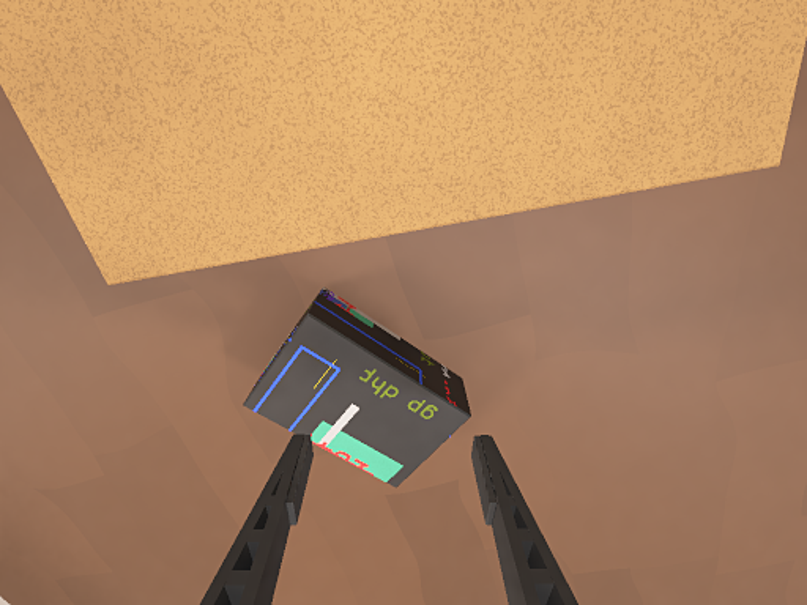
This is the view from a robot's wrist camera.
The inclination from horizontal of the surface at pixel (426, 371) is 90 degrees.
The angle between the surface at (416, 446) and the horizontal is 0 degrees.
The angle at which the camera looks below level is 66 degrees.
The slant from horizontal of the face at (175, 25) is 0 degrees.
